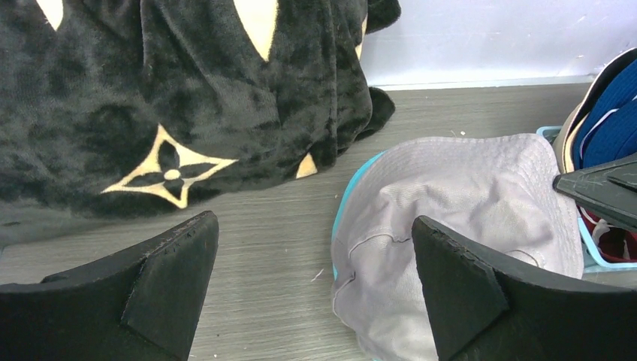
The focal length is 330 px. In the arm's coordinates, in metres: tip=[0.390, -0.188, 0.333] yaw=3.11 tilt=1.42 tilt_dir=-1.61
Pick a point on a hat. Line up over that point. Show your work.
Hat: pixel (474, 183)
Going straight down, the gripper lands at: (301, 323)
Error right in the image ≈ 0.122 m
Error up in the image ≈ 0.061 m
Image right, in the arm's axes = (cos(yaw), sin(yaw)) = (cos(3.11), sin(3.11)) = (-1.000, 0.032)
Image up, in the arm's axes = (-sin(yaw), cos(yaw)) = (-0.032, -1.000)
Move = error right × image right + error up × image up = 0.122 × (-1.000, 0.032) + 0.061 × (-0.032, -1.000) = (-0.124, -0.057) m
New position = tip + move = (0.390, -0.188) + (-0.124, -0.057) = (0.266, -0.245) m
Length of the move = √((-0.124)² + (-0.057)²) = 0.136 m
Lined up to begin with (within 0.02 m)? 0.136 ≥ 0.02, so no
